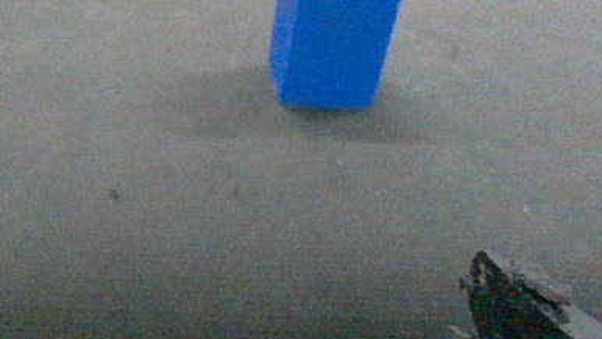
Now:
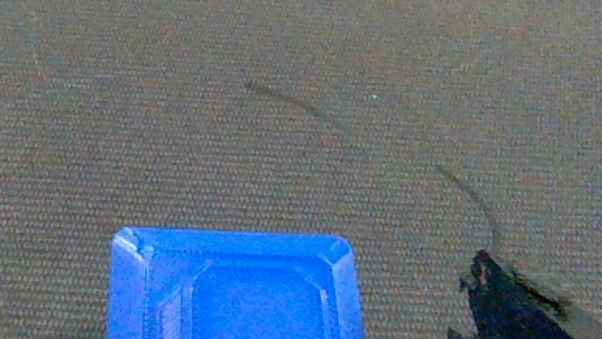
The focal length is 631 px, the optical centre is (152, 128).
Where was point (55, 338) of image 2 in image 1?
[250, 65]
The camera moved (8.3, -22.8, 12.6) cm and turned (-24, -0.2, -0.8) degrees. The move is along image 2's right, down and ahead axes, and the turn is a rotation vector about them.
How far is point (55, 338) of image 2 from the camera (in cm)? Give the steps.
Match in image 1: (250, 65)
Lens distortion: small
With the camera's turn undone = (250, 65) rotated by (24, 0.2, 0.8) degrees = (270, -230)
Disparity in y = -230 - 338 = -568 px
Pixels from centre = -230 - 128 = -358 px
Depth = (focal length * move down - pixels from centre * move ahead) / disparity = (631 * (-22.8) - (-358) * 12.6) / (-568) = (-14386.8 - (-4510.8)) / (-568) = -9876 / (-568) = 17.4 cm
